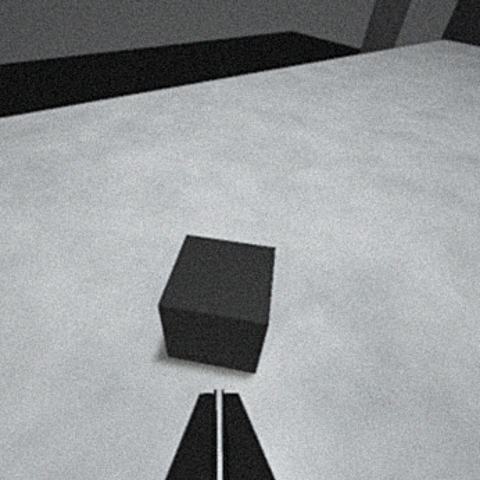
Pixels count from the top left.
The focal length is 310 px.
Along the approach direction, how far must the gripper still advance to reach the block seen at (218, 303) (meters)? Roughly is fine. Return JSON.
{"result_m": 0.08}

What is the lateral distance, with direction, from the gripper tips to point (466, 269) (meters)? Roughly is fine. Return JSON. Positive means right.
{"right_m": 0.22}

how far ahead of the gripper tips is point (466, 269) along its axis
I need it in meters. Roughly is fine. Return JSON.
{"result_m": 0.18}

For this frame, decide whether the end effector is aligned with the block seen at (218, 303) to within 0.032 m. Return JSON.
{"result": true}

